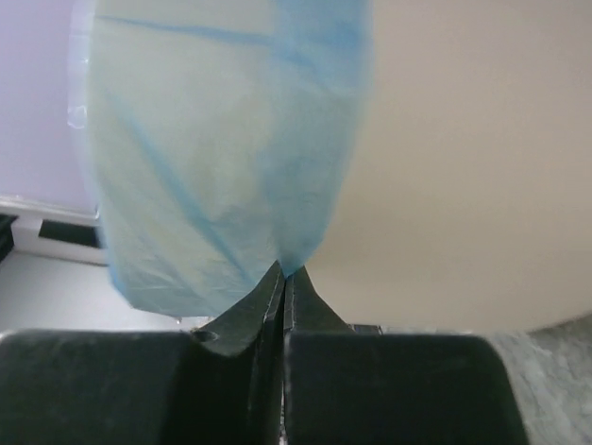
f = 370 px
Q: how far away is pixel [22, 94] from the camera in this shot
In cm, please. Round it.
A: It's 76 cm away.
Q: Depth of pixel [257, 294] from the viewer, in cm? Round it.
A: Approximately 10 cm.
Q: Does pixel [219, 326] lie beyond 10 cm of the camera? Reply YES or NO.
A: NO
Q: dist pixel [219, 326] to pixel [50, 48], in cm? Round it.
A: Estimated: 85 cm.
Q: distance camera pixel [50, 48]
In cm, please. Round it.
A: I'd estimate 71 cm.
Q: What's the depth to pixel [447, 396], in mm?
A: I'd say 30 mm.
